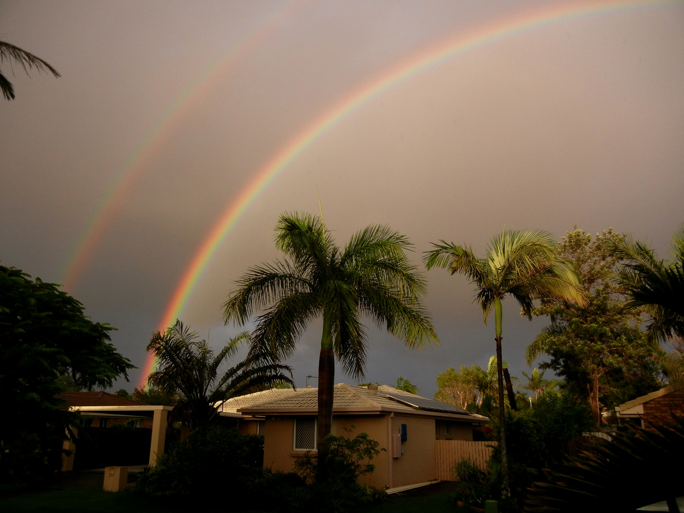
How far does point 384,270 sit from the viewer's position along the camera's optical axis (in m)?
16.7

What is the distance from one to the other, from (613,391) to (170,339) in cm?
2444

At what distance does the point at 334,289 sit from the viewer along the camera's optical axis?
49.4 ft

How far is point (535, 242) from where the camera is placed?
15.0 m

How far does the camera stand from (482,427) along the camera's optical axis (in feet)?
93.3

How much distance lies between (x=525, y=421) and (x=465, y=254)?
501 cm

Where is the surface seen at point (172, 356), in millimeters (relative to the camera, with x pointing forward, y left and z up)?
(19281, 6079, -3607)

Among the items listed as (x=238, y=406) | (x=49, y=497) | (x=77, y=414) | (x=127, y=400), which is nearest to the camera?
(x=77, y=414)

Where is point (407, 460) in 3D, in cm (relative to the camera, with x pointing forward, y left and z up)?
(1927, -236, -734)

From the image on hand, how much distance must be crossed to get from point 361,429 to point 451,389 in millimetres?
51866

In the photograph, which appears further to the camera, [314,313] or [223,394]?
[223,394]

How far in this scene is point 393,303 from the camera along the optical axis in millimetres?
16250

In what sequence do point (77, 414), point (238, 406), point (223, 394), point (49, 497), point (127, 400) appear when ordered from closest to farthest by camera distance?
point (77, 414), point (49, 497), point (223, 394), point (238, 406), point (127, 400)

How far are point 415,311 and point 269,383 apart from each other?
280 inches

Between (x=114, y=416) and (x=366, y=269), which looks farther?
(x=114, y=416)

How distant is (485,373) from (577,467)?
56.9m

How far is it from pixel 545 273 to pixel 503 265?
1.26 metres

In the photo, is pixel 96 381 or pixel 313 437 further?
pixel 313 437

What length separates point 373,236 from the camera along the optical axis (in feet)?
55.0

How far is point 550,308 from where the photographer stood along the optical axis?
29156 mm

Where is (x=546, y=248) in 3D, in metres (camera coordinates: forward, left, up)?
(14.89, -5.67, 0.23)

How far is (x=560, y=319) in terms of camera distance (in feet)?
97.5

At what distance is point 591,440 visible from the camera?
1366 cm
